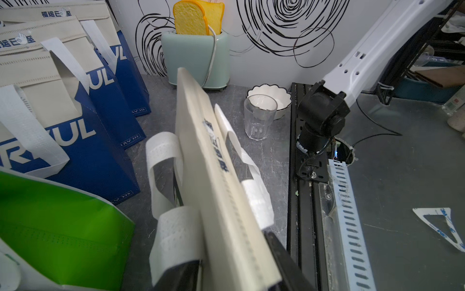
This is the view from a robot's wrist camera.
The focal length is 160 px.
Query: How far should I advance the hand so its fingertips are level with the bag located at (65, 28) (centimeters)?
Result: Estimated 28.3 cm.
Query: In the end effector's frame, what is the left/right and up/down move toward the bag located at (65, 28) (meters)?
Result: Go 0.293 m to the left and 0.133 m up.
